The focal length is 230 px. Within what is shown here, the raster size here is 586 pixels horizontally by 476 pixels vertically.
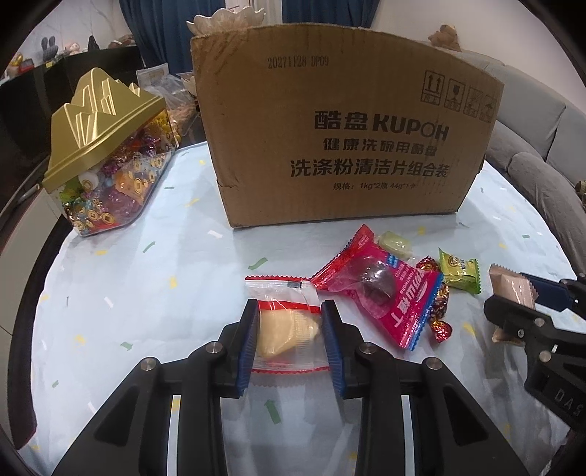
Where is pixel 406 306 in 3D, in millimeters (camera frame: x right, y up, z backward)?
(65, -32, -112)

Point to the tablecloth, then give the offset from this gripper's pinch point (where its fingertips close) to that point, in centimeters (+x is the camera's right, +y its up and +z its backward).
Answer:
(146, 293), offset (-11.3, 0.0, -1.8)

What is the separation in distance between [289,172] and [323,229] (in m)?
0.058

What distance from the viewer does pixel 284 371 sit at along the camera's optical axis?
10.0 centimetres

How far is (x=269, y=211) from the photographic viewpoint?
0.564 feet

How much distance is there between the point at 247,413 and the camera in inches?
3.82

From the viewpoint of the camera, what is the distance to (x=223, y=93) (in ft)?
0.325

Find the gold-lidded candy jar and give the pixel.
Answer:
(106,164)

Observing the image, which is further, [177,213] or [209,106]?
[177,213]

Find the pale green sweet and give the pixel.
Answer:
(395, 243)

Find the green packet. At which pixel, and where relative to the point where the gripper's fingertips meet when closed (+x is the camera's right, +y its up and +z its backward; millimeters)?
[457,271], offset (125, 18, -3)

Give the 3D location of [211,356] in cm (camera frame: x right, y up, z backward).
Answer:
(-2.8, -3.8, -7.0)

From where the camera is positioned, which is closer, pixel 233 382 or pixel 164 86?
pixel 233 382

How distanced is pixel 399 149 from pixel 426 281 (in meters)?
0.091

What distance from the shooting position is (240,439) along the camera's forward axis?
87 millimetres

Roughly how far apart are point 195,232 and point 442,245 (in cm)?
21.9

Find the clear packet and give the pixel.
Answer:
(289,329)

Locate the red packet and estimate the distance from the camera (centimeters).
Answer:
(381, 293), 11.6 centimeters

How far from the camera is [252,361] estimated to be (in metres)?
0.088

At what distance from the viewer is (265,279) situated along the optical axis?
0.441 feet

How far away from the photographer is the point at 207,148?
12.09 inches

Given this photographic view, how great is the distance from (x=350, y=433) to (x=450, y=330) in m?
0.084

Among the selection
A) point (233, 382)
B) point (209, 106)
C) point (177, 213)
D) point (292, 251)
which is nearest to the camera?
point (233, 382)
